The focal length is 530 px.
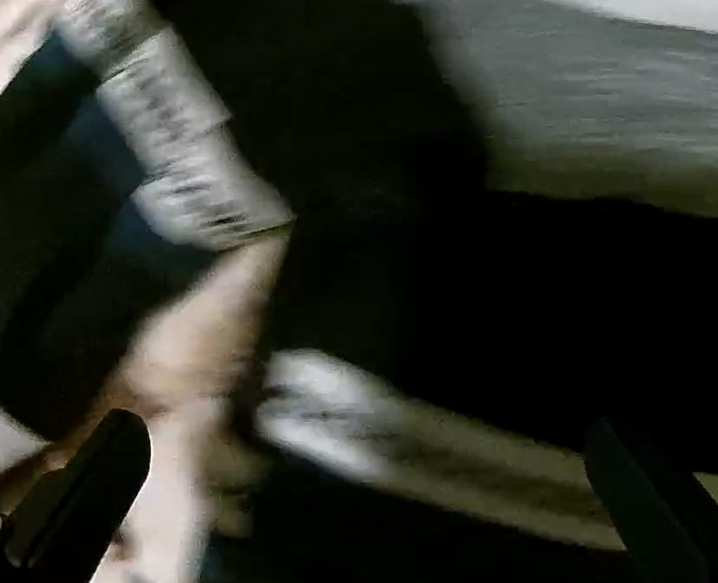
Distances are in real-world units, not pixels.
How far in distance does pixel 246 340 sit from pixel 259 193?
3.6 cm

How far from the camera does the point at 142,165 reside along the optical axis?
13.3 cm

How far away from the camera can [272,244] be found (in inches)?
4.94

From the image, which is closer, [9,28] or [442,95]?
[442,95]

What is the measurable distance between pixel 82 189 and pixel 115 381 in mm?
55

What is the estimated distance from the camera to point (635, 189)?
11.0 cm

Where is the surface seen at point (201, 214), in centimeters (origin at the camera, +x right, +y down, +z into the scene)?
(-4.0, -1.9, 12.9)

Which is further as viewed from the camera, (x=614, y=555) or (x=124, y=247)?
(x=124, y=247)

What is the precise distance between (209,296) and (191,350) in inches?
0.55

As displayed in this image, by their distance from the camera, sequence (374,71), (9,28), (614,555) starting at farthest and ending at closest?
(9,28)
(374,71)
(614,555)

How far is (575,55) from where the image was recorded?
0.112 meters

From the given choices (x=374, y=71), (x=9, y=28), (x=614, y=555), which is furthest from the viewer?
(x=9, y=28)

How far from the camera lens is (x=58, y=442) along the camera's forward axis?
0.440ft

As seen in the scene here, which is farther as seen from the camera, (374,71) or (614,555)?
(374,71)

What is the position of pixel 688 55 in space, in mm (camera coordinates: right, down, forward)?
(85, -59, 106)

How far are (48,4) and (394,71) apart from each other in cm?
16.3

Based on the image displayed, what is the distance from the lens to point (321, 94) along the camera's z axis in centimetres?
12.2

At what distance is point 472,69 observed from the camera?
0.116 m

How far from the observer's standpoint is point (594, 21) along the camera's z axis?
4.39 inches

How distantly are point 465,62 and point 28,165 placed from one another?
5.20 inches

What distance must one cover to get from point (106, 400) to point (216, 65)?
0.097 m

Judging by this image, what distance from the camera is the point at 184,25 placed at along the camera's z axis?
12.7cm

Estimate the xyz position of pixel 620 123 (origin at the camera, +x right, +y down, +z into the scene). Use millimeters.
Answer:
(62, -39, 109)
